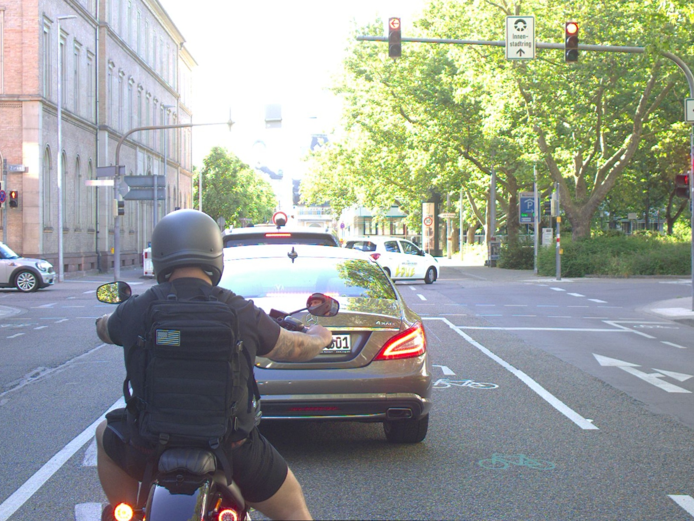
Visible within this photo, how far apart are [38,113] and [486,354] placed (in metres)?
31.8

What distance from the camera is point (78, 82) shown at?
53697 millimetres

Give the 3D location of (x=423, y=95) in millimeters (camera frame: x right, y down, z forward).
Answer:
(3903, -8335, 75557)

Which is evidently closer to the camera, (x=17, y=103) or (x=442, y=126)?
(x=17, y=103)

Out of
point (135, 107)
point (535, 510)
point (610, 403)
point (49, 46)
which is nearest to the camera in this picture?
point (535, 510)

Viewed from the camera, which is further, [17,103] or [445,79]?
[445,79]

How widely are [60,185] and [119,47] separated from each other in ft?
38.6

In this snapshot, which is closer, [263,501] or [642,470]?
[263,501]

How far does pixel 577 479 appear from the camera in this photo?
368 inches

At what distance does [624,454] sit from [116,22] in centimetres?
5238

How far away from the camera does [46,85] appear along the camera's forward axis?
1896 inches

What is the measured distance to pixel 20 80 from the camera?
48176mm

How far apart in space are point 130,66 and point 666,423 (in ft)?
177

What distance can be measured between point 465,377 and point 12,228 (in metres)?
34.6

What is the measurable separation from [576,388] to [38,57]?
3616cm

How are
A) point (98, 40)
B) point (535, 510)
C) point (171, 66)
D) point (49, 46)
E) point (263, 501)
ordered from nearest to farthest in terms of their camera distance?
point (263, 501) < point (535, 510) < point (49, 46) < point (98, 40) < point (171, 66)

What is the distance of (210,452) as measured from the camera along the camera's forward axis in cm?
488

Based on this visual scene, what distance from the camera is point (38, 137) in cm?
4816

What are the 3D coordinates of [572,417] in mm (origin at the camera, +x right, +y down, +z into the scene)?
(1926, 1325, 12714)

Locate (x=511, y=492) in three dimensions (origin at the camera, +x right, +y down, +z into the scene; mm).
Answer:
(996, 1394, 9020)

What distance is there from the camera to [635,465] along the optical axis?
10.1m

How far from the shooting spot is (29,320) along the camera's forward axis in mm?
27930

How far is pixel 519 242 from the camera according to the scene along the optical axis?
7233cm
